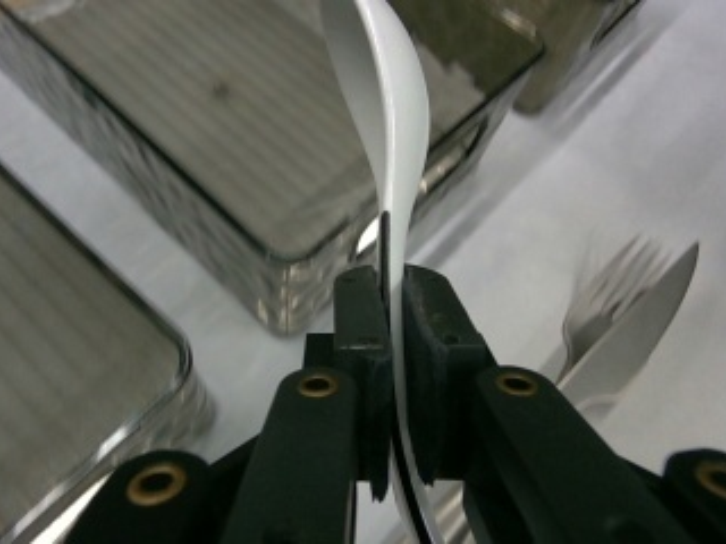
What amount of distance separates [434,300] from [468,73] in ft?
0.607

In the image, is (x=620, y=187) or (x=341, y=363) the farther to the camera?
(x=620, y=187)

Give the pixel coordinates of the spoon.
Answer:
[382, 125]

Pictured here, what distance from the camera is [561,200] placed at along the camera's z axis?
0.268 m

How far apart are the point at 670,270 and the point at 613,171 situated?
7.4 cm

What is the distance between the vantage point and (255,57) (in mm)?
280

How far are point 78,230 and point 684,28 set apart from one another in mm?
411

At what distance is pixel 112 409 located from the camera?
18.9cm

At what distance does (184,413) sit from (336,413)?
11.0cm

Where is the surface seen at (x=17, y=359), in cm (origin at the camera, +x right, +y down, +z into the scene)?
(-14.0, 3.5, 19.1)

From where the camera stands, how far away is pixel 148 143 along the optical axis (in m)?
0.158

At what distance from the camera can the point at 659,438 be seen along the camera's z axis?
0.218 meters

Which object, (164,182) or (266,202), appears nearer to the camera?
(164,182)

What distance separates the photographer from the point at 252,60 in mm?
280

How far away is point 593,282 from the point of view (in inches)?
9.77

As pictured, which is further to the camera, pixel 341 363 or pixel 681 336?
pixel 681 336

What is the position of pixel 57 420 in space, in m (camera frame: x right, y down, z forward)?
(-0.118, 0.058, 0.184)

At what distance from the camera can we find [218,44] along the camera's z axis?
11.08 inches
